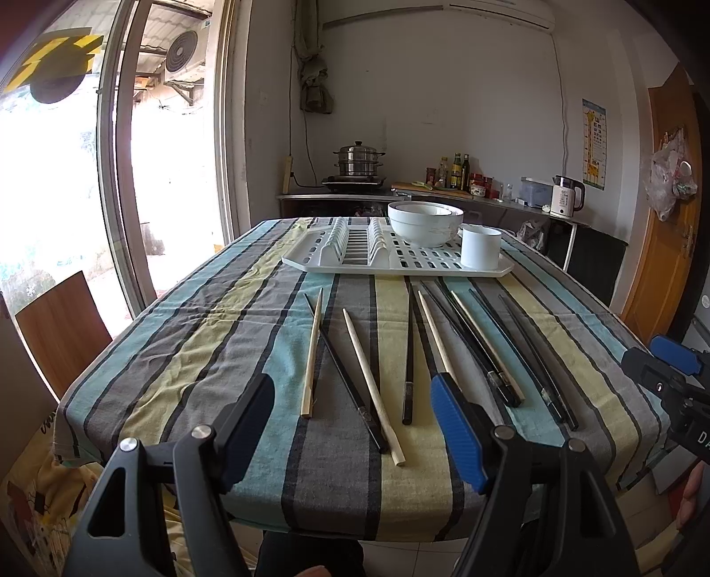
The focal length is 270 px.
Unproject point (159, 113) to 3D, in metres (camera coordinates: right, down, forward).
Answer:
(-1.966, -1.963, 1.744)

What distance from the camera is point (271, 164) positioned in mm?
1321

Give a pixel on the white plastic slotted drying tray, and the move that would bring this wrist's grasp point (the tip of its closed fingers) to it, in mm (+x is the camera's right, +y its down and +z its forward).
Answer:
(311, 262), offset (-62, -103, 299)

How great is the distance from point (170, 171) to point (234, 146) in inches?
61.51

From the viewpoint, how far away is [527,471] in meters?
0.05

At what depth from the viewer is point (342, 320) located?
0.30 m

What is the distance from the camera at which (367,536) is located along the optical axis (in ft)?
0.42

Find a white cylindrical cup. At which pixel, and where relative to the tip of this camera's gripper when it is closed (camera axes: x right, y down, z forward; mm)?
(480, 247), offset (206, -125, 260)

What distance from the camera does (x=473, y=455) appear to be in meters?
0.07

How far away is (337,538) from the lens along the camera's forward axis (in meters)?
0.13

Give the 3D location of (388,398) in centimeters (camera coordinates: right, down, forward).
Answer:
(2.9, 7.2, 20.1)

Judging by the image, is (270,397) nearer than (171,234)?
Yes

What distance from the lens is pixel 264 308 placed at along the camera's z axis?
1.060 feet

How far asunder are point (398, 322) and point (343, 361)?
8.5 cm

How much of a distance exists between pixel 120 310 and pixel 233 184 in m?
0.81

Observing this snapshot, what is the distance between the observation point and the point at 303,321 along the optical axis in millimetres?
297

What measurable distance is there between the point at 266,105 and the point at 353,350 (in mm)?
1486

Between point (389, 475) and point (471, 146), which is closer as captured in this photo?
point (389, 475)

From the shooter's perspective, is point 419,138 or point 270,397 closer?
point 270,397
